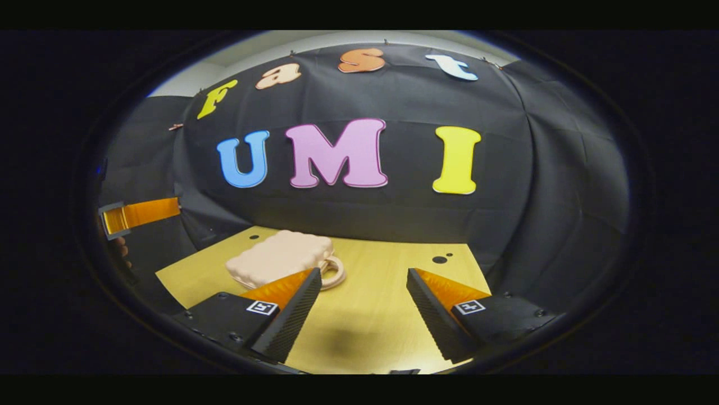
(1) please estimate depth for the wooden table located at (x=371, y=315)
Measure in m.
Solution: 0.32 m
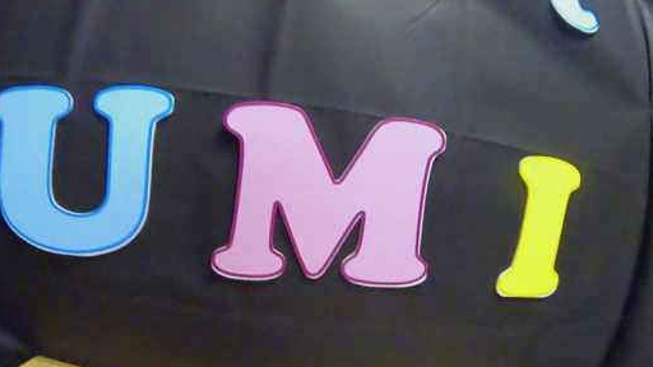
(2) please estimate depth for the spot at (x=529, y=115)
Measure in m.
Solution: 0.70 m
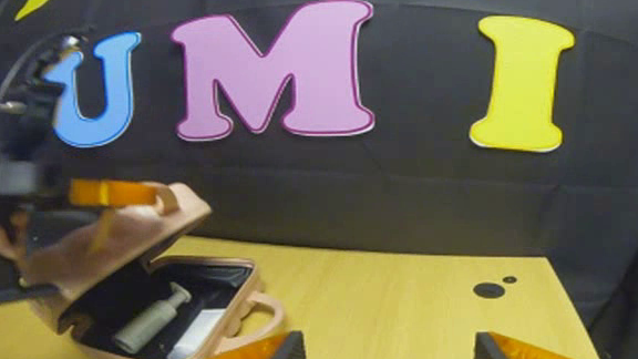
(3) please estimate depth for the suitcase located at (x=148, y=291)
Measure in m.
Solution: 0.53 m
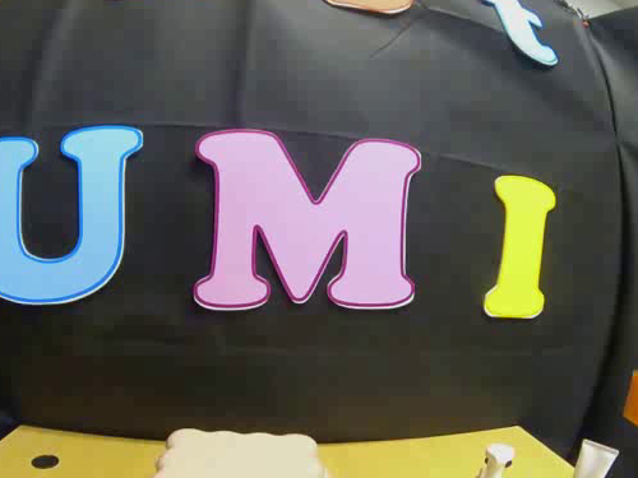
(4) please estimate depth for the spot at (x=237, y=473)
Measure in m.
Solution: 0.39 m
